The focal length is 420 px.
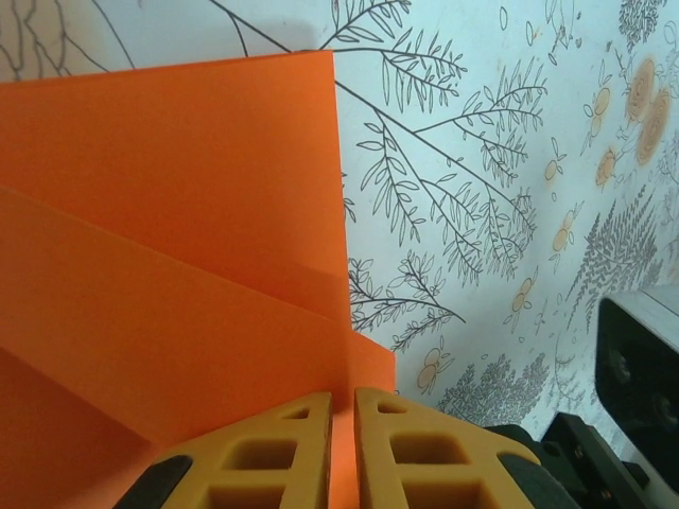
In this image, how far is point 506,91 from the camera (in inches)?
5.07

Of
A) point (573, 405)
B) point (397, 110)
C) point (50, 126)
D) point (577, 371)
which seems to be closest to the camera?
point (50, 126)

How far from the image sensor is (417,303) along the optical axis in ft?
0.44

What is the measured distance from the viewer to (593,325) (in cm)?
27.6

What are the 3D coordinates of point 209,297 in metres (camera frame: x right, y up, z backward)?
(-0.020, -0.007, -0.067)

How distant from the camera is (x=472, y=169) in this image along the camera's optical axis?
131 millimetres

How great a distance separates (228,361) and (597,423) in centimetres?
44.9

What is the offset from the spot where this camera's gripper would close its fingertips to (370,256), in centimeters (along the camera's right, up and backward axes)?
(0.8, 3.5, -2.0)

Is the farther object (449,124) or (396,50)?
(449,124)

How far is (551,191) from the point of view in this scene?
171mm

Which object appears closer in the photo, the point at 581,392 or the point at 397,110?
the point at 397,110

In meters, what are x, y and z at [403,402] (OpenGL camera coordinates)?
(0.014, -0.029, -0.082)

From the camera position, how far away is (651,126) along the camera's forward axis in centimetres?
22.4

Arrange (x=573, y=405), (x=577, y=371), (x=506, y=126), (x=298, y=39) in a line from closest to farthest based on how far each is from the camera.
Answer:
(x=298, y=39)
(x=506, y=126)
(x=577, y=371)
(x=573, y=405)

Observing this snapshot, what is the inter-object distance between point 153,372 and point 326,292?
0.137 ft

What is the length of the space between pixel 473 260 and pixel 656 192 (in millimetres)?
204

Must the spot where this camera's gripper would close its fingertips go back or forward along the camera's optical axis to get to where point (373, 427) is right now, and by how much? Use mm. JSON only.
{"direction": "back", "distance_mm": 21}

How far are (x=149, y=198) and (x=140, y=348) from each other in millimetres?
23

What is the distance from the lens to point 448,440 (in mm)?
69

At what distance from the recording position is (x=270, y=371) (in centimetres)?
7.6

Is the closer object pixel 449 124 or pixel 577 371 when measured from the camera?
pixel 449 124

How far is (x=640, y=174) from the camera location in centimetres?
23.6

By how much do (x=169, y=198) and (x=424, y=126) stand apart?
0.07 meters

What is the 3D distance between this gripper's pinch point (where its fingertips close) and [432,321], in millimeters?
61

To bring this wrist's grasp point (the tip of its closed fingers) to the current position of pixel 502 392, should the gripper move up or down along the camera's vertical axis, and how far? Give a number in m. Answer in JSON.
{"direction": "down", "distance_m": 0.035}

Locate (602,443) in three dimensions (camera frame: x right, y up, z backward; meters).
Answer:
(0.097, -0.068, -0.149)

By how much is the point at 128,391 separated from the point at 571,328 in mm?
252
